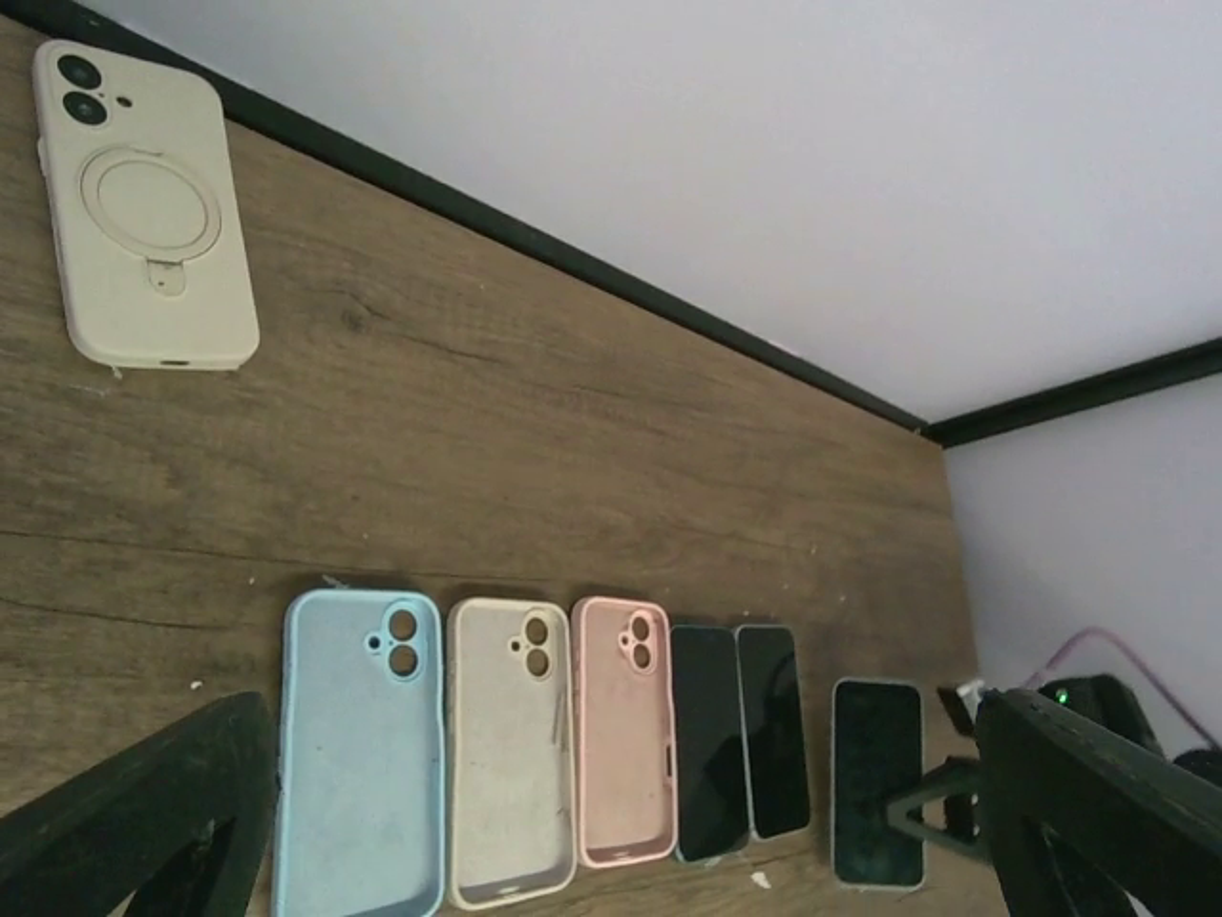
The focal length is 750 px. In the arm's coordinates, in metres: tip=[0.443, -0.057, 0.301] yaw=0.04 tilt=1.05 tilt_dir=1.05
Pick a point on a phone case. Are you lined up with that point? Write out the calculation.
Phone case: at (510, 707)
Spot straight below the gripper: (137, 763)
Gap right in the image ≈ 0.174 m
Gap up in the image ≈ 0.029 m
Image right, in the arm's axes = (cos(yaw), sin(yaw)) = (cos(0.04), sin(0.04)) = (0.999, 0.040)
Image up, in the arm's axes = (-sin(yaw), cos(yaw)) = (-0.040, 0.999)
Move = gap right × image right + gap up × image up = 0.174 × (0.999, 0.040) + 0.029 × (-0.040, 0.999) = (0.173, 0.036) m
Goal = tip + move = (0.443, -0.057) + (0.173, 0.036) = (0.616, -0.021) m
Distance to move = √(0.173² + 0.036²) = 0.177 m
Lined up (within 0.02 m)? 0.177 ≥ 0.02, so no
